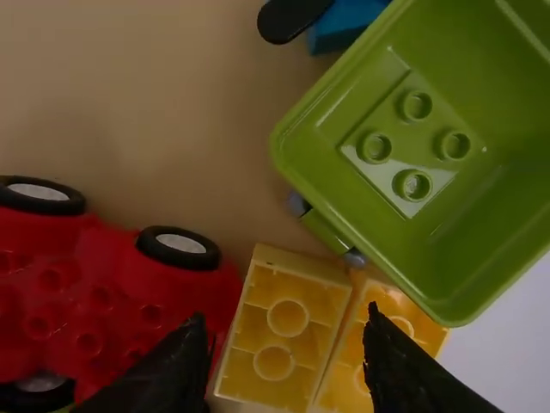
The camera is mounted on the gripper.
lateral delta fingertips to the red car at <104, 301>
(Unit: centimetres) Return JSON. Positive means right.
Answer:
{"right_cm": -5.5}
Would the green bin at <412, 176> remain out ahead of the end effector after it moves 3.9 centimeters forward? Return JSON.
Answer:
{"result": false}
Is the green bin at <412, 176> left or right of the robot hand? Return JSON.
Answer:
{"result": "right"}
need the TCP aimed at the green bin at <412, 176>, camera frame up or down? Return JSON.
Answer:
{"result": "up"}
